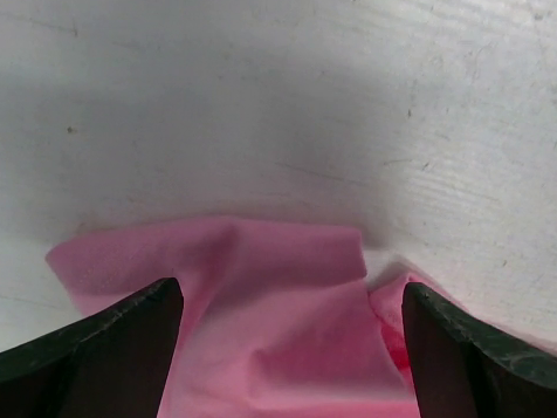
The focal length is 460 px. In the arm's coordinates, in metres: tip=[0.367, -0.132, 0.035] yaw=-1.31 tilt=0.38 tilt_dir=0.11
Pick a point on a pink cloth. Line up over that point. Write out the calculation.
Pink cloth: at (289, 411)
Going straight down, the gripper lands at: (288, 269)
Error right in the picture ≈ -0.002 m
Error up in the picture ≈ -0.056 m
Picture right, in the arm's axes = (cos(yaw), sin(yaw)) = (cos(-1.31), sin(-1.31)) = (0.258, -0.966)
Picture up, in the arm's axes = (-sin(yaw), cos(yaw)) = (0.966, 0.258)
Move = error right × picture right + error up × picture up = -0.002 × (0.258, -0.966) + (-0.056) × (0.966, 0.258) = (-0.055, -0.013) m
Goal = tip + move = (0.367, -0.132) + (-0.055, -0.013) = (0.312, -0.145) m
Distance to move = √((-0.055)² + (-0.013)²) = 0.057 m
Lined up before moving (within 0.02 m)? 0.057 ≥ 0.02, so no
